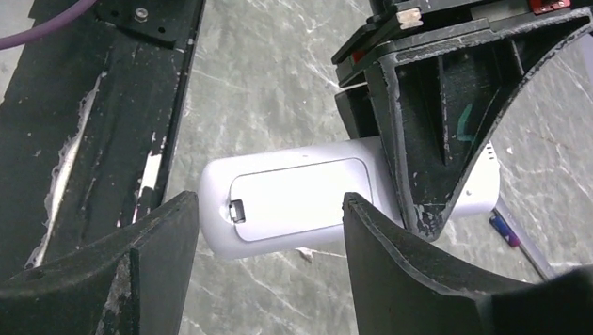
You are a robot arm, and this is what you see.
### how far away is pixel (94, 176) from the camera in this shot
a) 297 mm
b) 147 mm
c) 103 mm
d) 209 mm
a

### Could you estimate how far pixel (250, 100) is from the camera?
a) 387 mm
b) 550 mm
a

### closer one? pixel (403, 11) / pixel (520, 136)
a) pixel (520, 136)
b) pixel (403, 11)
b

### What's the distance from my viewpoint to pixel (383, 88)?
a) 163 mm
b) 308 mm
c) 45 mm
d) 86 mm
a

### What's the camera's distance to pixel (267, 100)?
a) 694 mm
b) 396 mm
b

### So how far away from us is pixel (232, 111) in this picture?
a) 1051 mm
b) 626 mm
c) 222 mm
d) 373 mm
d

